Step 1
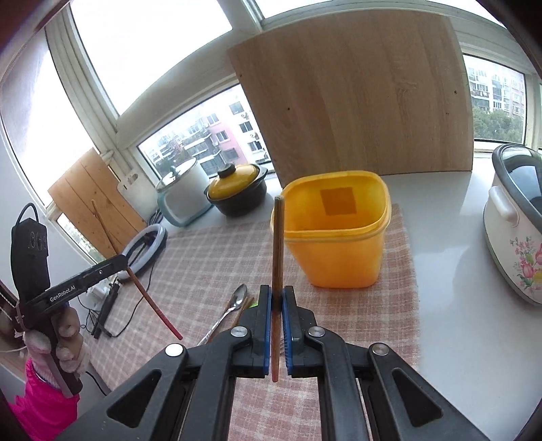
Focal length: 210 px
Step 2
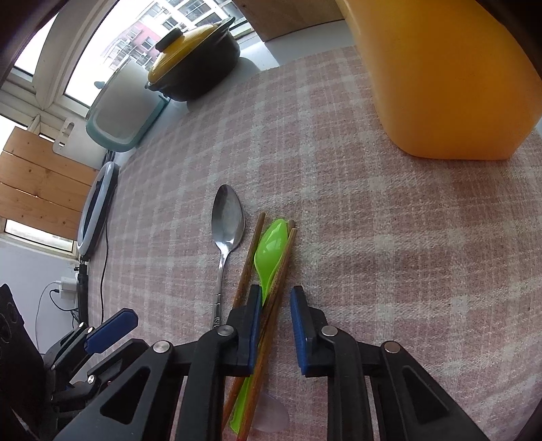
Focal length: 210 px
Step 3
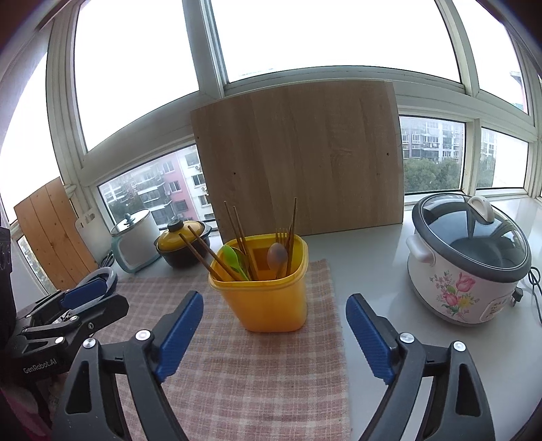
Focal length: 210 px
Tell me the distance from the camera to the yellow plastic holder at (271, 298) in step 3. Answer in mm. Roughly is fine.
It's roughly 275 mm from the lens.
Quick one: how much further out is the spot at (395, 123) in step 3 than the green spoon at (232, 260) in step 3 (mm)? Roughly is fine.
Depth difference is 84 mm.
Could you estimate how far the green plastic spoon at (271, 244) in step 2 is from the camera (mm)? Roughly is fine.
Estimated at 136 mm.
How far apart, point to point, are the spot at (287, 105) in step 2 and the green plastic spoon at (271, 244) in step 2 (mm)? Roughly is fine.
My estimate is 135 mm.
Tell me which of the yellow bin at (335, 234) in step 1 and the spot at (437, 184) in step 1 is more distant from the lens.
the spot at (437, 184) in step 1
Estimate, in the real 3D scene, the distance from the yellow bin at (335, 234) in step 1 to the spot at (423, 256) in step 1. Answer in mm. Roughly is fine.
Approximately 204 mm.
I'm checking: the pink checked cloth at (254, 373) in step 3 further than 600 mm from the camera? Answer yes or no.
No
